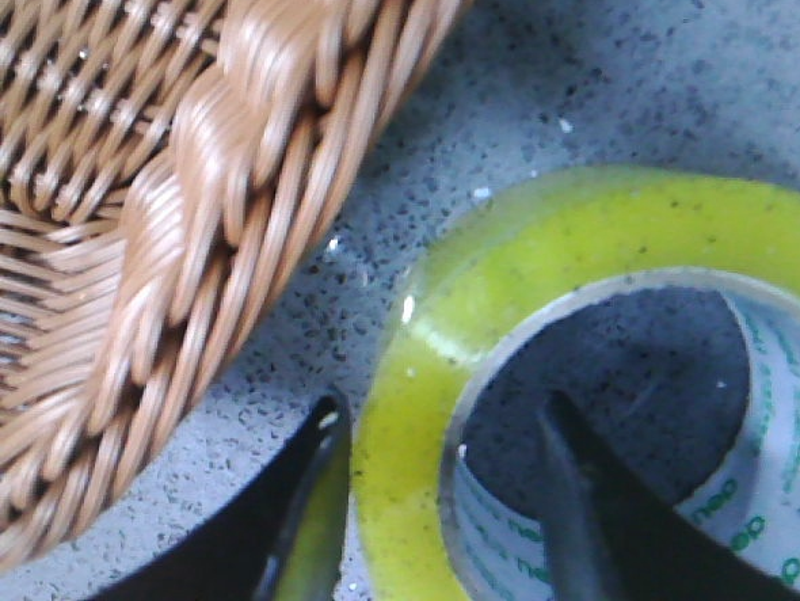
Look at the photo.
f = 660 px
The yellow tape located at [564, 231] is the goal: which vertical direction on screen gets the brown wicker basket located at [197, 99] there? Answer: down
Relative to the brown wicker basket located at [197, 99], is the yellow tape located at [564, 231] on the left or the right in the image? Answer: right
